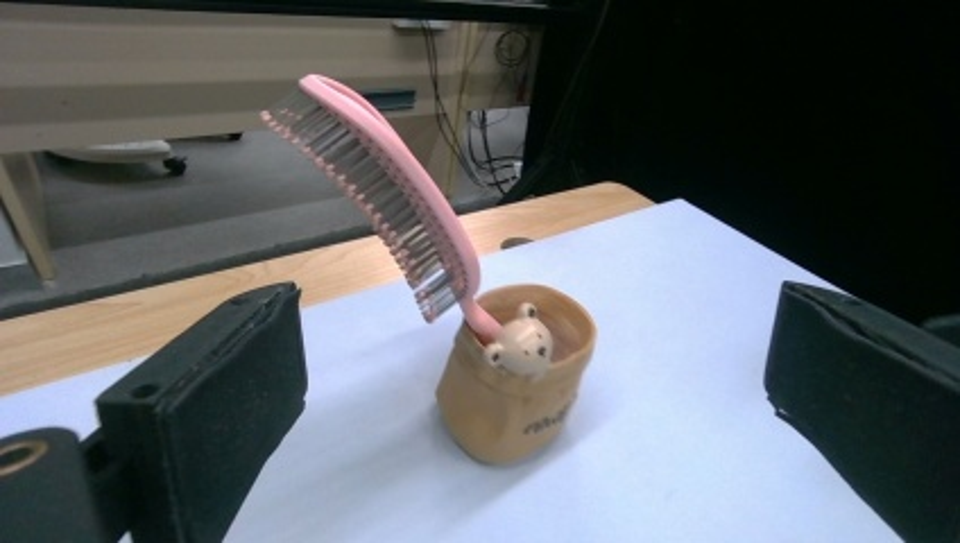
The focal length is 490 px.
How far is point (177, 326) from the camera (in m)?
0.353
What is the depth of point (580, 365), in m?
0.265
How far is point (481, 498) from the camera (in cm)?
26.8
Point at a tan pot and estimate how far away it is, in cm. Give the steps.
Position in the image: (506, 410)
Endpoints: (450, 351), (576, 397)
Span in the image = √((576 − 450)² + (397 − 351)²) = 134 px
True span ≈ 7.5 cm
Distance = focal length × true span ÷ span in the image = 490 × 7.5 ÷ 134 = 27.4 cm
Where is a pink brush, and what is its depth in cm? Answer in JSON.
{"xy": [324, 118], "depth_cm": 17.5}
